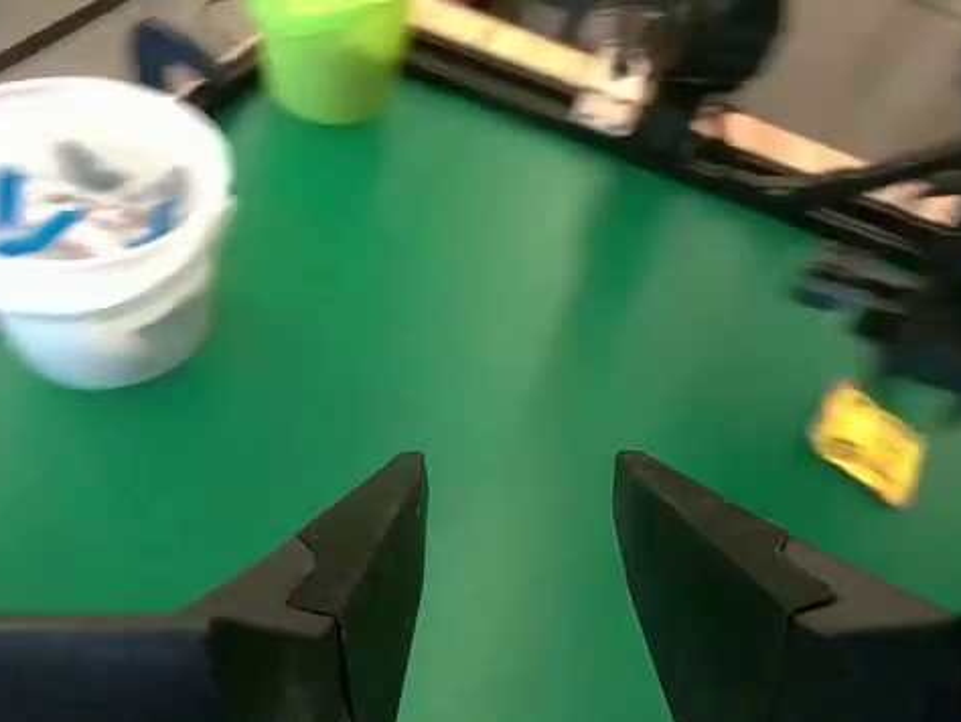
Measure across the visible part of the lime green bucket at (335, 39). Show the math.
Physical span ≈ 11.0 cm
Edge pixels: (266, 61), (400, 61)
Span in the image = 400 − 266 = 134 px
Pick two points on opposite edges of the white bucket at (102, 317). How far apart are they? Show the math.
Physical span ≈ 15.3 cm
Edge pixels: (18, 351), (79, 78)
Span in the image = √((79 − 18)² + (351 − 78)²) = 280 px
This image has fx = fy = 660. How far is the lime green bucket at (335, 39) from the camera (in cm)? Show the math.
Distance = focal length × physical span / span in the image = 660 × 11.0 / 134 = 54.2 cm
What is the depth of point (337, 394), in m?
0.410
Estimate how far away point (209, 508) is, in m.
0.351
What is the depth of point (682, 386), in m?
0.473
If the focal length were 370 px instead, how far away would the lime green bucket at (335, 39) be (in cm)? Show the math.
Distance = focal length × physical span / span in the image = 370 × 11.0 / 134 = 30.4 cm
